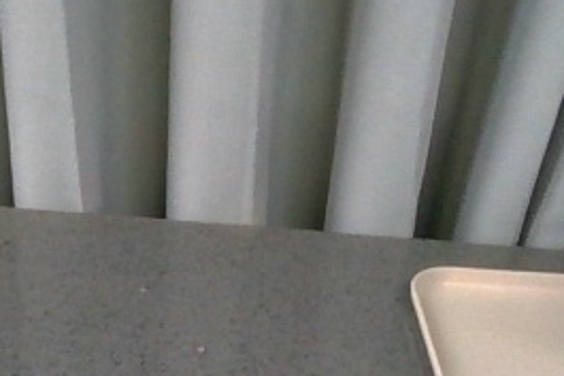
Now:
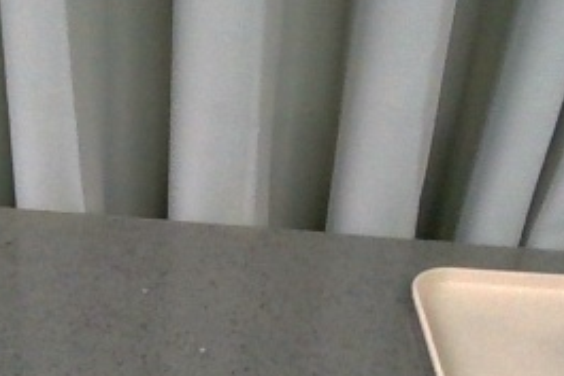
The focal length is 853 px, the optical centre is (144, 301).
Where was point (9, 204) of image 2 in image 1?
[7, 204]
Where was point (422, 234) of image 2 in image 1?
[420, 233]
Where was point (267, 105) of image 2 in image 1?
[265, 104]
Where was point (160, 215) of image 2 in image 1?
[159, 214]
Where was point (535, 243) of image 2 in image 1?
[533, 242]
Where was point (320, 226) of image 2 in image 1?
[318, 225]
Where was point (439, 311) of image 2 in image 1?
[438, 310]
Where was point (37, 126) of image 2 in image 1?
[35, 125]
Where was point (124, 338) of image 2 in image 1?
[122, 338]
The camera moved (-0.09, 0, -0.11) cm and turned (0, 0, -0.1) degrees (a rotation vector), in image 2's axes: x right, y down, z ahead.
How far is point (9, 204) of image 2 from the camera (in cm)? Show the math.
In image 1: (7, 204)
Lens distortion: small
Corrected for the turn = (7, 204) rotated by (0, 0, 0.1) degrees = (7, 204)
Parallax in x = 7 - 9 = -2 px, too small to triangulate
Depth by eye ≈ 74.1 cm
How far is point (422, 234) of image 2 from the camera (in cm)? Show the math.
In image 1: (420, 233)
Lens distortion: small
Corrected for the turn = (420, 233) rotated by (0, 0, 0.1) degrees = (420, 233)
Parallax in x = 420 - 422 = -2 px, too small to triangulate
Depth by eye ≈ 71.0 cm
